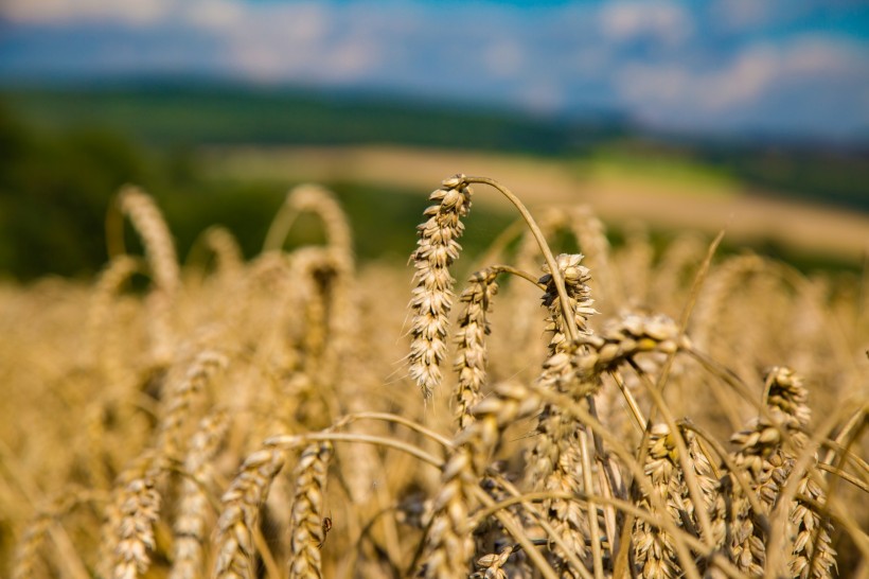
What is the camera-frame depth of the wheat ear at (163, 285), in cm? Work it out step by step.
Edges: (128, 185), (168, 361)
True size parallel to the image plane: about 30.7 cm
Apparent size = sqrt((168 - 128)^2 + (361 - 185)^2) = 180 px
Focal length: about 1810 px
Depth = focal length * true size / apparent size = 1810 * 30.7 / 180 = 308.7 cm
